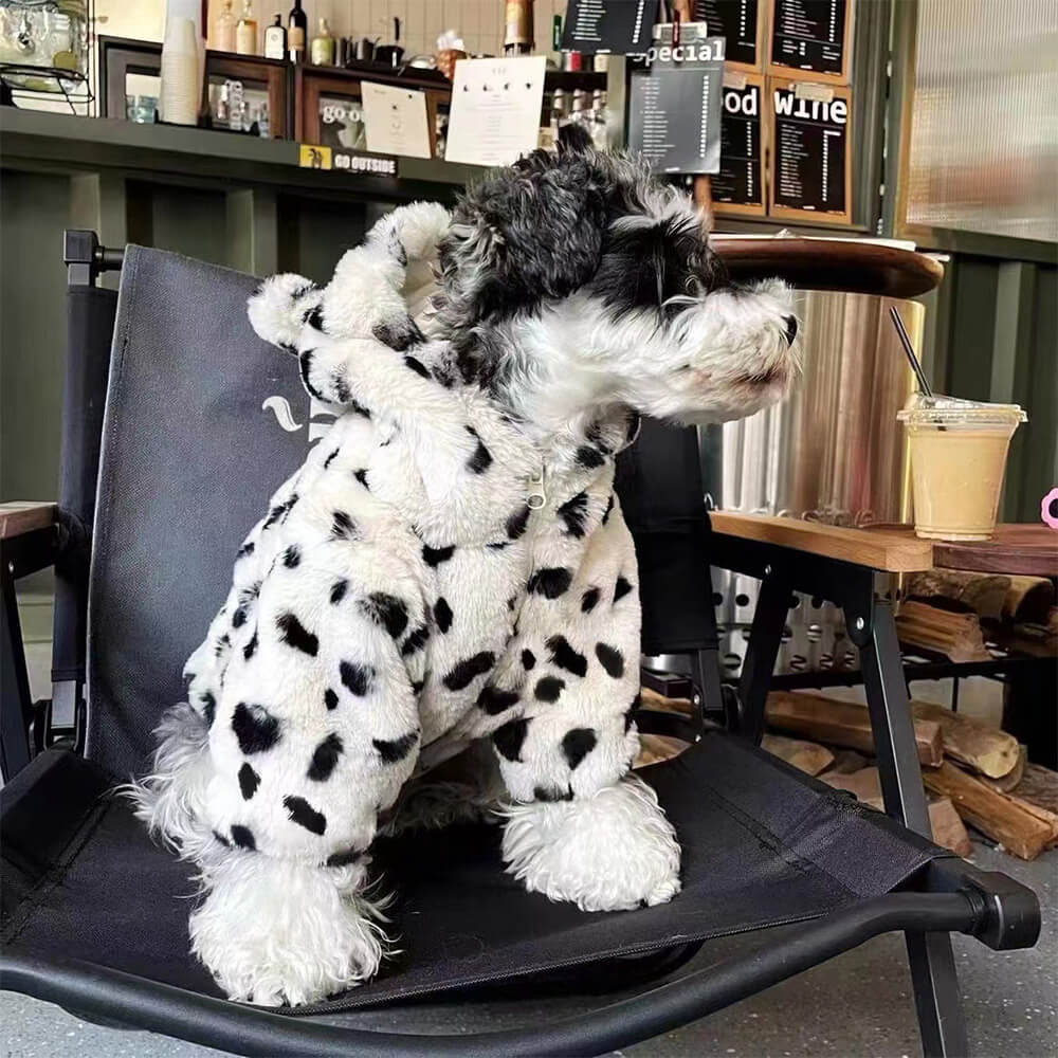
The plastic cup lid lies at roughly 4 ft from the camera.
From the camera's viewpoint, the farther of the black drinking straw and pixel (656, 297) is the black drinking straw.
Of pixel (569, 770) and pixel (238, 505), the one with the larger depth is pixel (238, 505).
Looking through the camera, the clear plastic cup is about 4 ft away.
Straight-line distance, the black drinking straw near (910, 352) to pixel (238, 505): 2 ft.
